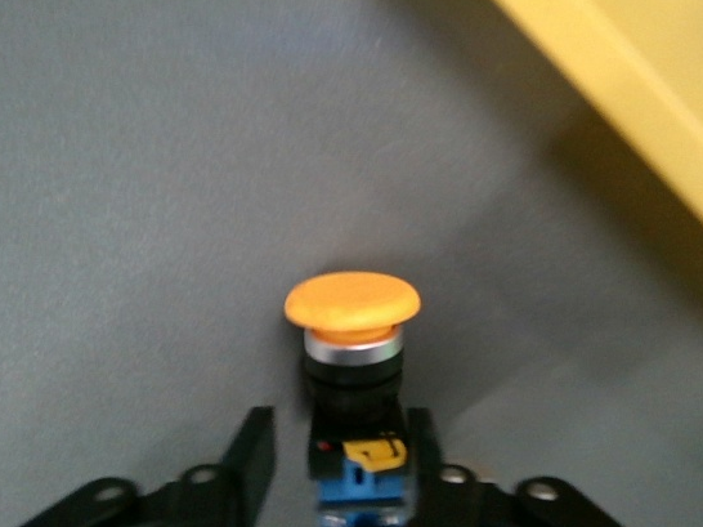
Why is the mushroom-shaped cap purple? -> It isn't purple; it's yellow-orange.
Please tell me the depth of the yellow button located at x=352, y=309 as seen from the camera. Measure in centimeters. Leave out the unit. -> 13.8
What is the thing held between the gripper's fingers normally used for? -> Pressing to switch or stop a machine.
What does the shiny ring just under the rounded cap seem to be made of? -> It looks like it's made of silvery metal.
